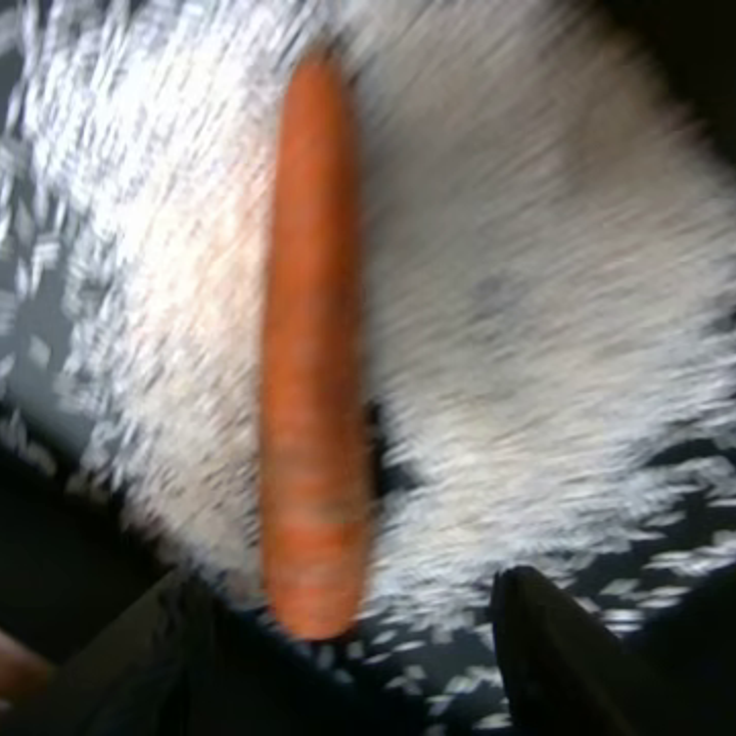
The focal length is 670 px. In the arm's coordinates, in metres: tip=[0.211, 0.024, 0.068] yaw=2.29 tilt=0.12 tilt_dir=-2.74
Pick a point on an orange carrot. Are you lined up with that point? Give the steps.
Orange carrot: pixel (315, 493)
Spot straight below the gripper: (332, 440)
Offset right in the image: about -0.003 m
Offset up in the image: about -0.012 m
Image right, in the arm's axes = (cos(yaw), sin(yaw)) = (cos(2.29), sin(2.29)) = (-0.659, 0.752)
Image up, in the arm's axes = (-sin(yaw), cos(yaw)) = (-0.752, -0.659)
Move = offset right * image right + offset up * image up = -0.003 * (-0.659, 0.752) + (-0.012) * (-0.752, -0.659) = (0.011, 0.006) m
New position = tip + move = (0.211, 0.024) + (0.011, 0.006) = (0.222, 0.030) m
Length of the move = sqrt(0.011^2 + 0.006^2) = 0.013 m
Lined up (within 0.02 m)? 0.013 < 0.02, so yes
